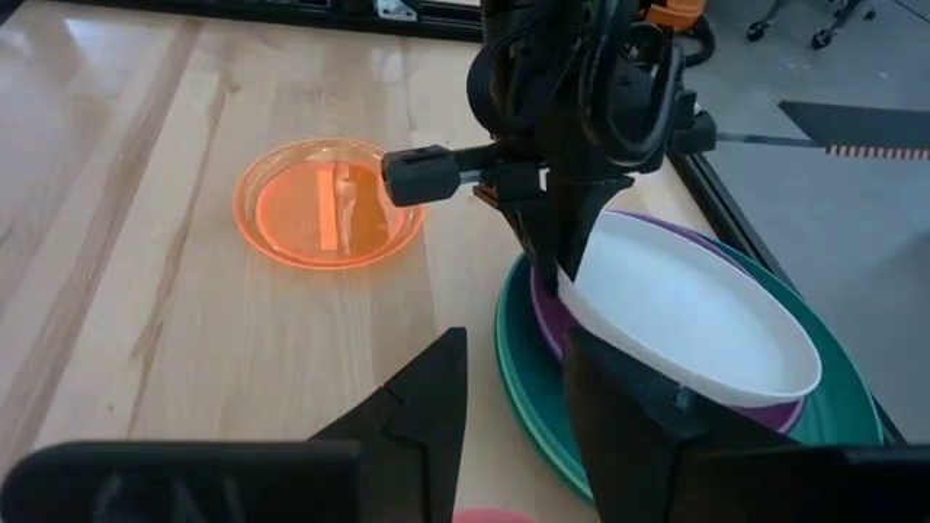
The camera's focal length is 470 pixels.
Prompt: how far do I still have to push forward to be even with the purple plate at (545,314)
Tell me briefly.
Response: 175 millimetres or so.

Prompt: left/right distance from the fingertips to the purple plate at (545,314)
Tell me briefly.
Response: About 39 millimetres to the right, I think.

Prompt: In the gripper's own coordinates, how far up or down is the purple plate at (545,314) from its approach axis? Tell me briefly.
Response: You'd move 80 millimetres down.

